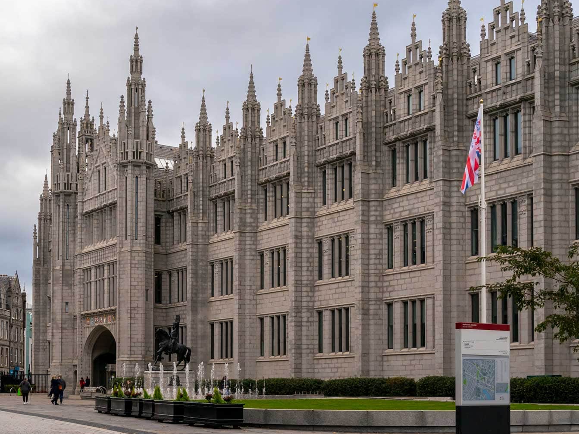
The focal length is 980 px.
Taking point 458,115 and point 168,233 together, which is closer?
point 458,115

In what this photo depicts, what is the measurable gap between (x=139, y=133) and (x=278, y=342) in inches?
870

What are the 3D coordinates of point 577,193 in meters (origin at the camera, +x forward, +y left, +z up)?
(42.83, -12.55, 1.01)

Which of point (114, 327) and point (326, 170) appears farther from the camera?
point (114, 327)

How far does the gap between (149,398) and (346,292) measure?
2241 cm

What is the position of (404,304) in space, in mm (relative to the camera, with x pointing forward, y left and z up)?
(52000, -6079, -4663)

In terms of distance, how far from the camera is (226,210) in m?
69.2

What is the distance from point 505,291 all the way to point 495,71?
24.8 m

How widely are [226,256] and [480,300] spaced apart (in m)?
25.3

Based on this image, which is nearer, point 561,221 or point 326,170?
point 561,221

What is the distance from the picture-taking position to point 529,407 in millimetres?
31505

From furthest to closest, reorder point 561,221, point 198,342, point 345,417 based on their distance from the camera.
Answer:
point 198,342, point 561,221, point 345,417

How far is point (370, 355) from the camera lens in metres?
52.9

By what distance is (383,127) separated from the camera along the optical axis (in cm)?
5398

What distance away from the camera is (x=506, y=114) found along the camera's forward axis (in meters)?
46.7

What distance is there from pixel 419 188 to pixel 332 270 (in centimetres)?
920

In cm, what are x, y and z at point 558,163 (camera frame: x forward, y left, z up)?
(4305, -1176, 232)

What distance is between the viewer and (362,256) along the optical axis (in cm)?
5346

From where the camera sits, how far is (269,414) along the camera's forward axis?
29.0 metres

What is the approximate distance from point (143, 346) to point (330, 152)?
78.8 ft

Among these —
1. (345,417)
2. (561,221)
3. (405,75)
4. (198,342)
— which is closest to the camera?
(345,417)

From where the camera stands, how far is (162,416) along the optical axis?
1296 inches

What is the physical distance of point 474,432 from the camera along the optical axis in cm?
2096
